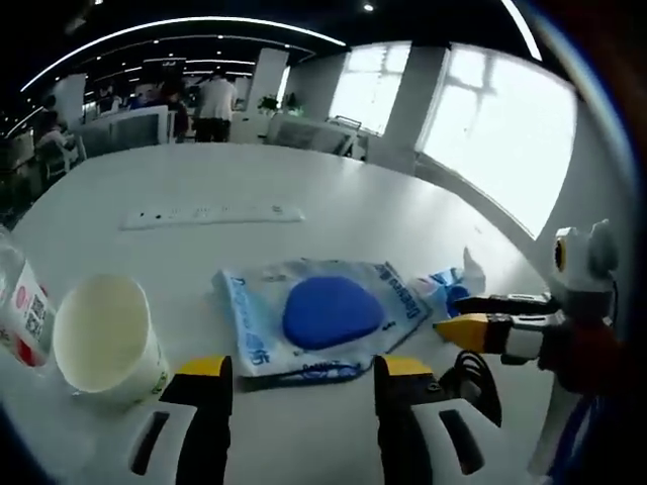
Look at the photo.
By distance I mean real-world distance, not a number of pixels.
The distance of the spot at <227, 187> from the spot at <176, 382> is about 37.0 centimeters.
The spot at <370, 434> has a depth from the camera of 12.2 centimeters.
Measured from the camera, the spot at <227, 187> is 37.0 centimeters away.
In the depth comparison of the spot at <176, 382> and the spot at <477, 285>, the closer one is the spot at <176, 382>.
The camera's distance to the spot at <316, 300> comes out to 20.2 centimeters.
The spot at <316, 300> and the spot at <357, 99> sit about 379.6 centimeters from each other.
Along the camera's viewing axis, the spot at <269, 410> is 12.8 centimeters out.
